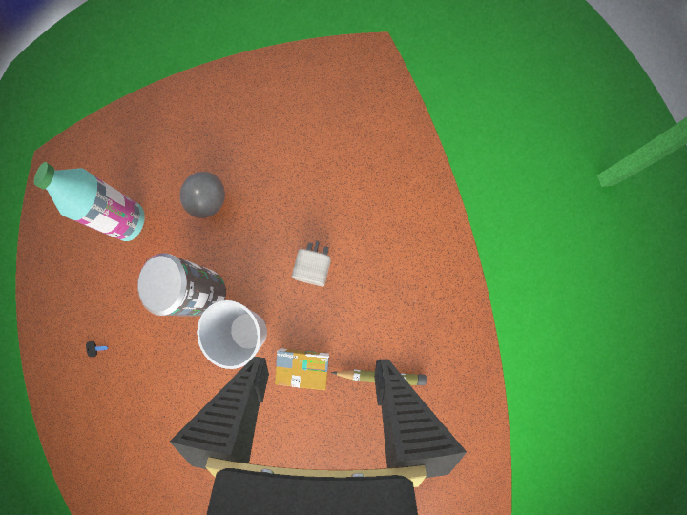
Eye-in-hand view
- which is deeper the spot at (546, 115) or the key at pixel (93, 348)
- the spot at (546, 115)
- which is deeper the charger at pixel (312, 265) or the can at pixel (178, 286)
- the charger
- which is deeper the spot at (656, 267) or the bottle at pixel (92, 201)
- the spot at (656, 267)
